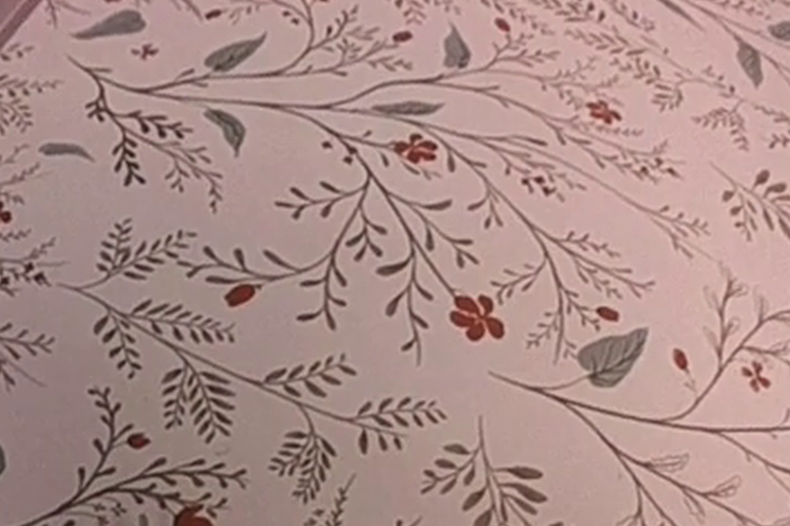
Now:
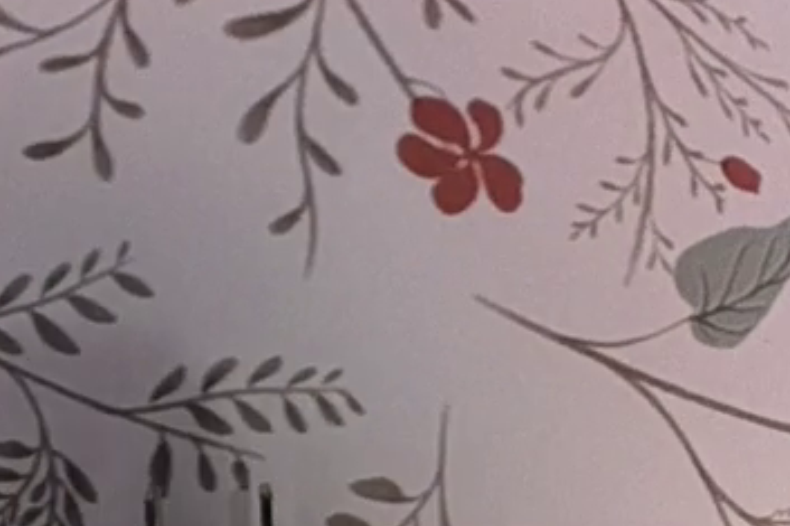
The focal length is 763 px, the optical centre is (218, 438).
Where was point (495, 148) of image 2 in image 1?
[491, 314]
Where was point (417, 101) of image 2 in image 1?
[456, 297]
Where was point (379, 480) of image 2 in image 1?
[455, 444]
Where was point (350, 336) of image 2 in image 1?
[437, 389]
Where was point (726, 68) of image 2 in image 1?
[597, 268]
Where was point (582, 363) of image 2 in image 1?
[540, 398]
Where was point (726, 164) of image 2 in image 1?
[599, 310]
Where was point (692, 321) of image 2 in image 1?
[589, 377]
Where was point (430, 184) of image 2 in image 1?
[464, 330]
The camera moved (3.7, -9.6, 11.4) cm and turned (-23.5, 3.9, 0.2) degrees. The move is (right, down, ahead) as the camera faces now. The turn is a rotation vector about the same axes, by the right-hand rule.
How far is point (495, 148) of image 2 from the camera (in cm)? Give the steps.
Same point in image 1: (491, 314)
Lens distortion: too large to triangulate
Depth by eye ≈ 9.8 cm
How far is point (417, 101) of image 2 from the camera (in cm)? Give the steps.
Same point in image 1: (456, 297)
Lens distortion: too large to triangulate
Depth by eye ≈ 9.7 cm
